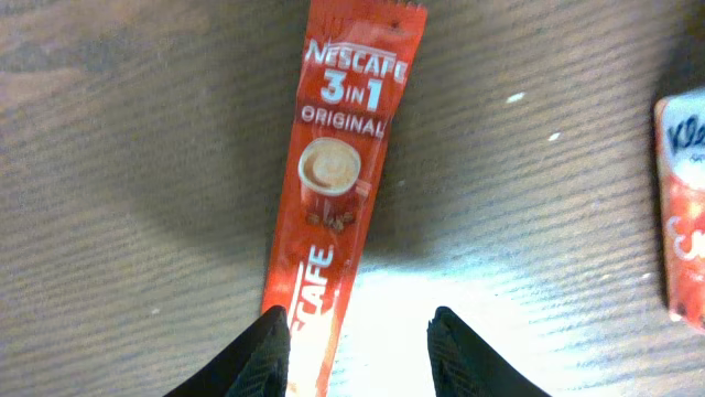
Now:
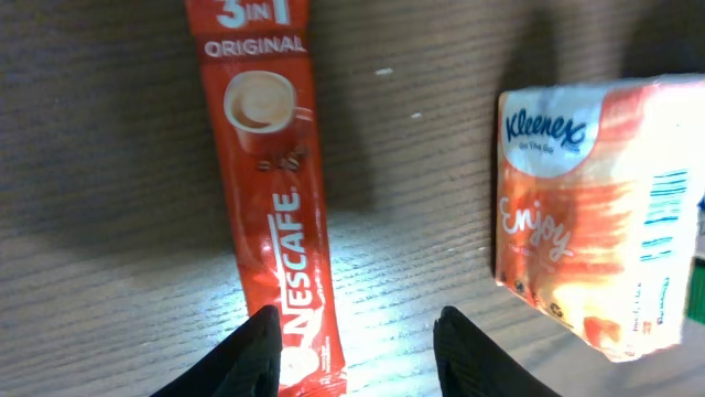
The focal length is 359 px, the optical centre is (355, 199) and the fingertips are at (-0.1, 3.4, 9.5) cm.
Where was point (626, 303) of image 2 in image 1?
out of view
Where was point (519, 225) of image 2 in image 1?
[699, 249]
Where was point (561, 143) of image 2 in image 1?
out of view
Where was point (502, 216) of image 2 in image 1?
[673, 238]
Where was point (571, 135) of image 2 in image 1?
out of view
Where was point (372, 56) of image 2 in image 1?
[503, 83]
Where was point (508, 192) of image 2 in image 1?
[678, 211]
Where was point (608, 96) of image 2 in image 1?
out of view
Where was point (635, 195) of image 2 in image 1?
out of view
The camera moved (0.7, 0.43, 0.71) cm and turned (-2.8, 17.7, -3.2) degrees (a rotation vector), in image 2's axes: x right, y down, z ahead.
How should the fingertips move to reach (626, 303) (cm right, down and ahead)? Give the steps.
Same point in image 1: out of view, so can't triangulate
Estimated depth ≈ 9.3 cm
Right of the camera = (x - centre x) * depth / focal length = (626 - 355) * 9.3 / 359 = 7.0 cm
Down from the camera = (y - centre y) * depth / focal length = (303 - 199) * 9.3 / 359 = 2.7 cm
Offset = (right, down, depth) - fingertips = (7.0, 2.7, 9.3) - (-0.1, 3.4, 9.5) = (7.1, -0.7, -0.2) cm
Between the fingers? no
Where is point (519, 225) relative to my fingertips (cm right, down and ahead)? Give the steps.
Same point in image 1: (699, 249)
Lens distortion: small
Without the rotation = (699, 249) rotated by (2.8, -17.7, 3.2) degrees = (527, 236)
Shift in y = 236 - 225 = 11 px
Pixels from centre = 236 - 199 = 37 px
Depth = (focal length * move down - pixels from centre * move ahead) / shift = (359 * 0.43 - 37 * 0.71) / 11 = (154.37 - 26.27) / 11 = 128.1 / 11 = 11.6 cm
Right of the camera = (x - centre x) * depth / focal length = (519 - 355) * 11.6 / 359 = 5.3 cm
Down from the camera = (y - centre y) * depth / focal length = (225 - 199) * 11.6 / 359 = 0.8 cm
Offset = (right, down, depth) - fingertips = (5.3, 0.8, 11.6) - (-0.1, 3.4, 9.5) = (5.4, -2.6, 2.1) cm
Between the fingers? no
